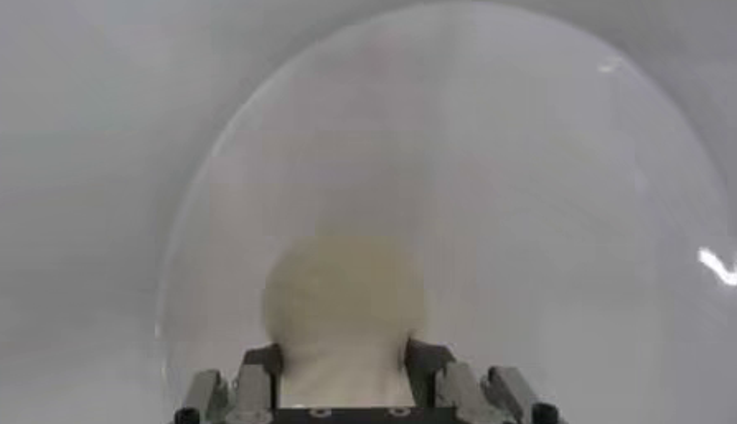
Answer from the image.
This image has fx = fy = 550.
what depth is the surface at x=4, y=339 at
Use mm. 235 mm
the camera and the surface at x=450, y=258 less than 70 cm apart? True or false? True
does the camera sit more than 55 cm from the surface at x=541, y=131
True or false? False
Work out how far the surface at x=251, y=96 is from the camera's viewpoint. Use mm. 268 mm
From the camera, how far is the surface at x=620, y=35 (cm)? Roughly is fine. 32 cm
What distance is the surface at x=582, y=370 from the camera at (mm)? 310 mm
